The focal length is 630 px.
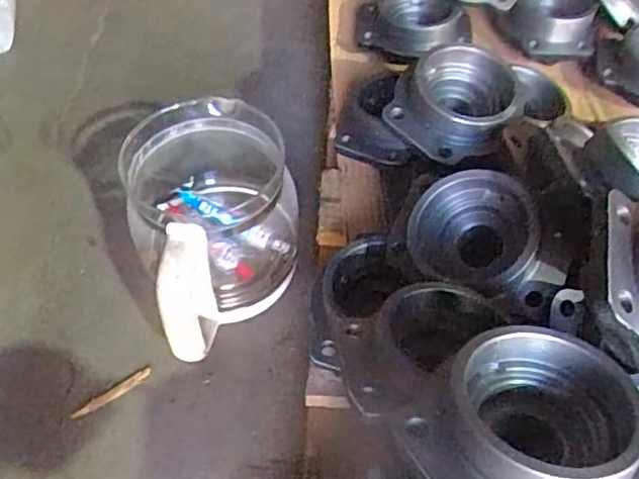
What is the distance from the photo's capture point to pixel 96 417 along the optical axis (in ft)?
1.927

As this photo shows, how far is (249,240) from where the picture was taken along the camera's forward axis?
62.7cm

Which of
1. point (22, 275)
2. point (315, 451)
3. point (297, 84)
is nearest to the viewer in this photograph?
point (315, 451)

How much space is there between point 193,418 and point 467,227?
31.1cm

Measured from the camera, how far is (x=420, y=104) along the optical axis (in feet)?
1.652

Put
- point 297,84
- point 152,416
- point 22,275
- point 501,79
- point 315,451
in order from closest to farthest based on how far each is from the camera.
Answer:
point 315,451 → point 501,79 → point 152,416 → point 22,275 → point 297,84

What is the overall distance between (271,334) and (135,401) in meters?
0.144

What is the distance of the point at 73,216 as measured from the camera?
29.32 inches

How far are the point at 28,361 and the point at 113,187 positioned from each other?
23.0 centimetres

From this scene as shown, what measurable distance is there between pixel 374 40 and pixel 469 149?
251 millimetres

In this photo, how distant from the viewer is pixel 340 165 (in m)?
0.605

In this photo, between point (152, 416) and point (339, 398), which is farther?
point (152, 416)

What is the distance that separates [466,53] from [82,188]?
492 mm

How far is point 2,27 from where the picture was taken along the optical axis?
35.06 inches

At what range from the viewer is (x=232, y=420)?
1.923 feet

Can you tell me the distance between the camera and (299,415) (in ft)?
1.934

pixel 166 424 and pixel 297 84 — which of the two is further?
pixel 297 84

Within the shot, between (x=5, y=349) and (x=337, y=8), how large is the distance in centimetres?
54.6

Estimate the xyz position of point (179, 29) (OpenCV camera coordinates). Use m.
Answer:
(-0.225, -0.338, 1.020)

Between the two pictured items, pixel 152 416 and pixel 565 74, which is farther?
pixel 565 74

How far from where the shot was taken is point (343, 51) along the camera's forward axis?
718mm

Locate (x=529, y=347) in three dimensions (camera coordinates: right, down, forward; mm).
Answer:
(104, 53, 313)

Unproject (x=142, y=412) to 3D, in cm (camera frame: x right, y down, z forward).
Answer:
(-16.5, 16.2, 59.0)
